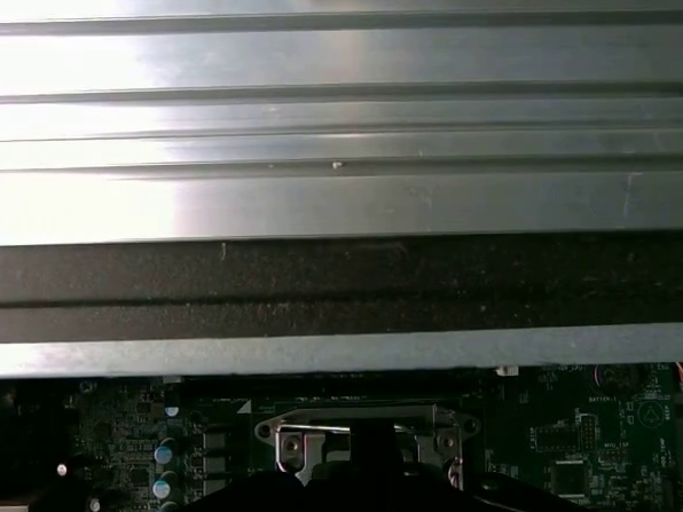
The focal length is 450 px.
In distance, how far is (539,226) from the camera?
248 mm

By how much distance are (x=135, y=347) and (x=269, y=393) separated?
15.5cm

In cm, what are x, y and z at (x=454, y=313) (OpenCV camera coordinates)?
(1.6, 0.8, 6.2)

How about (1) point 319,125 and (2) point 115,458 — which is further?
(1) point 319,125

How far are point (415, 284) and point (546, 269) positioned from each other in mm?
18

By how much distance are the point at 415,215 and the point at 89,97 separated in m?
0.19

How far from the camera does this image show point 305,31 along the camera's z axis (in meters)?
0.24

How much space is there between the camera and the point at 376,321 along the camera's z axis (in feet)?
0.20

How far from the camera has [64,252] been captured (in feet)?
0.20

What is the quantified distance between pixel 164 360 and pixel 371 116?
207 mm

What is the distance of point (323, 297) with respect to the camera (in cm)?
6.2

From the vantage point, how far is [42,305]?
62 millimetres

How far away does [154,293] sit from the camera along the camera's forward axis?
0.202ft

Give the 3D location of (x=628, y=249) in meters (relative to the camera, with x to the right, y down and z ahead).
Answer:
(0.040, -0.001, 0.062)

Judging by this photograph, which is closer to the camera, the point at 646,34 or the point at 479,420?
the point at 479,420

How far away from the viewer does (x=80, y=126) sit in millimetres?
243

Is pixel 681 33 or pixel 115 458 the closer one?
pixel 115 458

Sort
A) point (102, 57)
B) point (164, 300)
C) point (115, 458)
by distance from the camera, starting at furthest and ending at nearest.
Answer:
1. point (102, 57)
2. point (115, 458)
3. point (164, 300)

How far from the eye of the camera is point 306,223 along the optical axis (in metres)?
0.25

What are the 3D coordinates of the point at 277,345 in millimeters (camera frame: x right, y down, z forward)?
(-9, 12, 62)

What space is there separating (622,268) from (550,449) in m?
0.18

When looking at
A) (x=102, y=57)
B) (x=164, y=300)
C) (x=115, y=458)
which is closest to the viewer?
(x=164, y=300)

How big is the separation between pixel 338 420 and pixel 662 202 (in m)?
0.21
